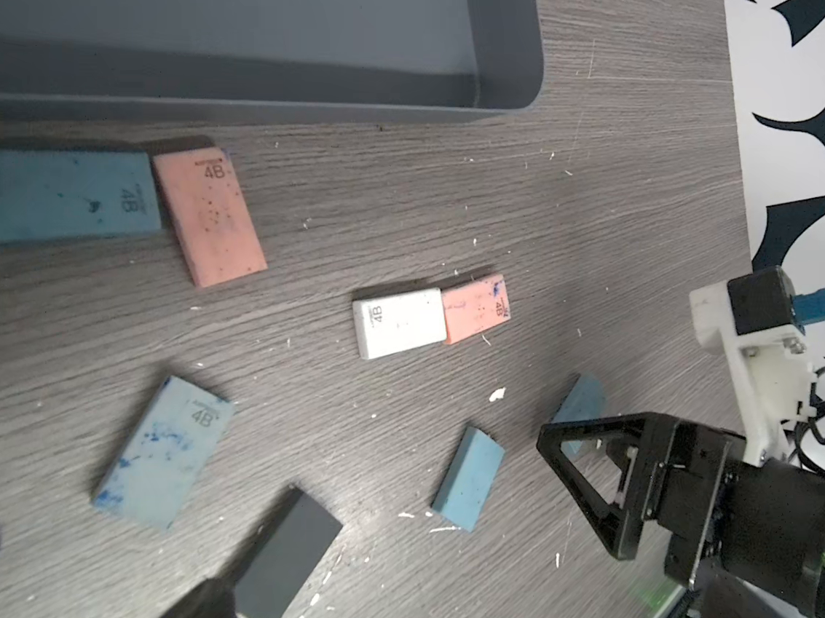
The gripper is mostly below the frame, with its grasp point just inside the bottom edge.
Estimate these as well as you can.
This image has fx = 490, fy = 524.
The side of the gripper that the blue eraser at (x=46, y=196) is on is the left.
Aligning the fingers with the blue eraser at (x=46, y=196), as seen in the wrist camera, takes a vertical move of 2.2 inches up.
The gap from the gripper tips to the dark eraser at (x=288, y=554) is around 4.9 inches.
The along-axis distance from the fingertips to the blue eraser at (x=46, y=196) works out to 3.4 inches.
